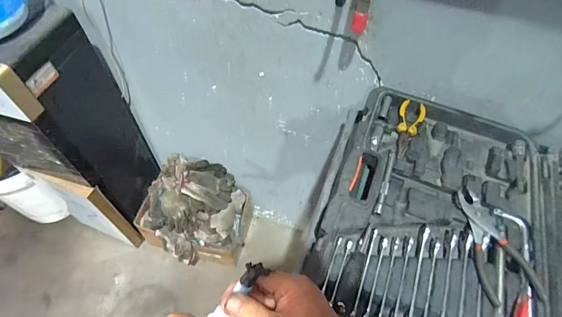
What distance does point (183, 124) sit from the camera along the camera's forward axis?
1.232 m

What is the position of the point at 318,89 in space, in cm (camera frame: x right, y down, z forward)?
(9.6, -17.9, 88.4)

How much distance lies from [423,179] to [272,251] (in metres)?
1.069

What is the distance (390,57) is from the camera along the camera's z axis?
0.743m

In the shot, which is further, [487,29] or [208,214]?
[208,214]

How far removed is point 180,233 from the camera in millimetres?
1305

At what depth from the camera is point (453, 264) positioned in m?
0.559

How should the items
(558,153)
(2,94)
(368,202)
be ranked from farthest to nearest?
(2,94)
(558,153)
(368,202)

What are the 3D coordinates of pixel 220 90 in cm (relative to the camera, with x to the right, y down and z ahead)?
(-18.0, -20.0, 100.5)

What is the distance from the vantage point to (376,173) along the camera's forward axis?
632 mm

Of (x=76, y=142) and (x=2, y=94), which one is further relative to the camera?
(x=76, y=142)

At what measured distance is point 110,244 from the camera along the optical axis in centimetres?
150.4

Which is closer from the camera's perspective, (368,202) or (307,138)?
(368,202)

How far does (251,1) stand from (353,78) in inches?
11.57

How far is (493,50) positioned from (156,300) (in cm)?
146.5

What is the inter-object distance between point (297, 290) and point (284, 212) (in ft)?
4.016

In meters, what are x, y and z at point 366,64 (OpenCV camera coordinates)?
(0.196, -0.216, 0.779)

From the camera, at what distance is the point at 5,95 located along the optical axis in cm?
76.9

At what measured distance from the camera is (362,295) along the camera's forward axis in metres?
0.515

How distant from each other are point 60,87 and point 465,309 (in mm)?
1020

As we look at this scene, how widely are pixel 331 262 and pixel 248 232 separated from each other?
107.1cm

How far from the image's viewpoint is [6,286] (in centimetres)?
146.1

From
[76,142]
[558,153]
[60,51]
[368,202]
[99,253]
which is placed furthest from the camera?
[99,253]
